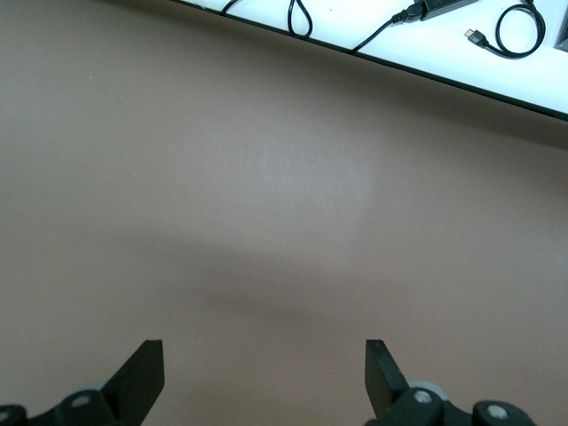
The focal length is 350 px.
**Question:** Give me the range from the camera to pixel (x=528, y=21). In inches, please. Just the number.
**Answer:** 23.2

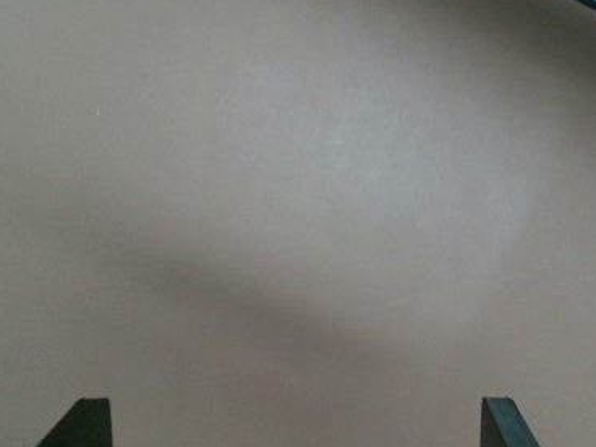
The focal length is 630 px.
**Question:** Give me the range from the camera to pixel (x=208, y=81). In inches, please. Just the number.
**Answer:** 21.9

